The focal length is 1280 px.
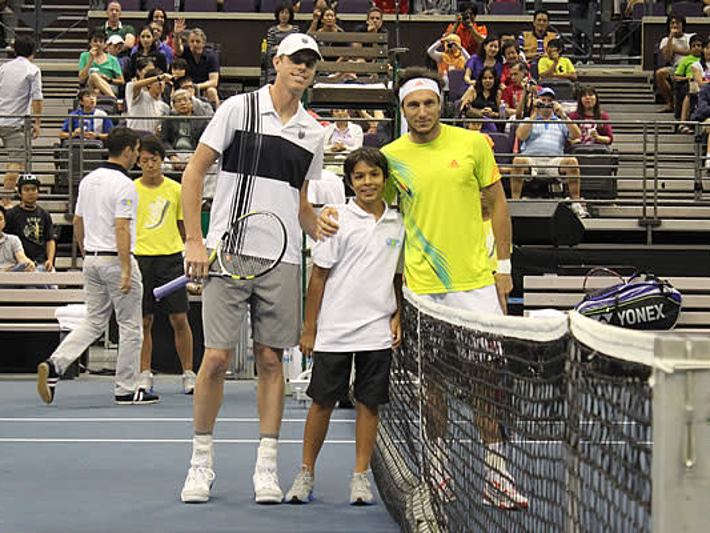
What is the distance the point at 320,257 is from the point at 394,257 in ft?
1.20

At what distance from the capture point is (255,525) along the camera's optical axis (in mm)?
5486

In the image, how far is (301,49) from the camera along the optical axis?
581cm

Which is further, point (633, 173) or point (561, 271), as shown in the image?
point (633, 173)

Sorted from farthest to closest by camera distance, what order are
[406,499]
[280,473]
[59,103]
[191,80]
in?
[59,103]
[191,80]
[280,473]
[406,499]

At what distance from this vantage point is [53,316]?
479 inches

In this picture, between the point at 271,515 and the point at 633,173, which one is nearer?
the point at 271,515

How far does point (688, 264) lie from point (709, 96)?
138 inches

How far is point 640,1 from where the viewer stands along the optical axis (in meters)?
22.4

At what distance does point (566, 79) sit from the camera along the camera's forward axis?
60.2ft

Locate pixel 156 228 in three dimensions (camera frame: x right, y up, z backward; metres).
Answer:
(-1.65, 0.31, -10.59)

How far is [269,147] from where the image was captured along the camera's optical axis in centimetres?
586

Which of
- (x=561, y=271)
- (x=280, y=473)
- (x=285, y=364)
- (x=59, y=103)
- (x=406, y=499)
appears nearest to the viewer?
(x=406, y=499)

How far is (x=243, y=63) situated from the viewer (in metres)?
20.7

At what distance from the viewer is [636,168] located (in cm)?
1683

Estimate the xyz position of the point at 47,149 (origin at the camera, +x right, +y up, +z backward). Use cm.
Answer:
(-364, 138, -1508)

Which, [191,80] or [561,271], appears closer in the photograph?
[561,271]

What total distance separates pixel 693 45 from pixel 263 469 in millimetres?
14578

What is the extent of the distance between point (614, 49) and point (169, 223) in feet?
47.2

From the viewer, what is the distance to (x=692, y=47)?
18.9m

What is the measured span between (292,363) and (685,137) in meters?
9.55

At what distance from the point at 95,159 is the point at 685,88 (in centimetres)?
864

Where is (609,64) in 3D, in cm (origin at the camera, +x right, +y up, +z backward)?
(446, 354, -2240)
